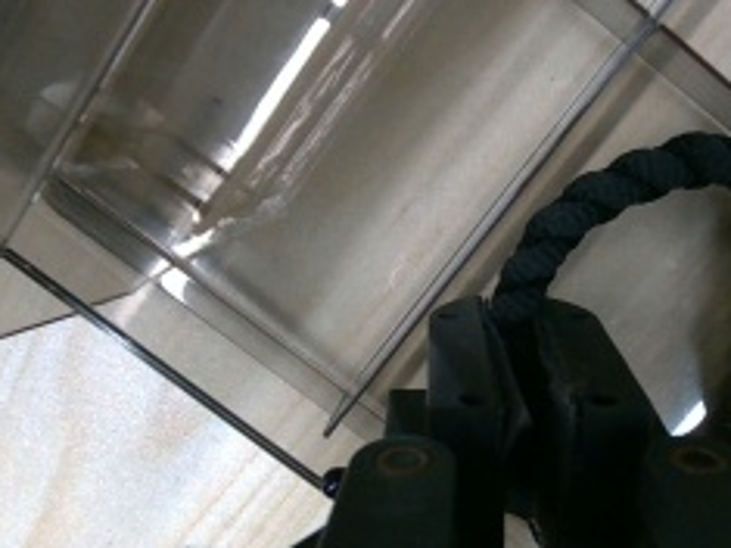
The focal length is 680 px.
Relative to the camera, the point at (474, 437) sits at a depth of 0.07 m.
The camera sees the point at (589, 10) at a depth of 0.10 m.
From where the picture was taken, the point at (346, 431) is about 0.12 m away.
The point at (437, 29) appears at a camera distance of 0.11 m.
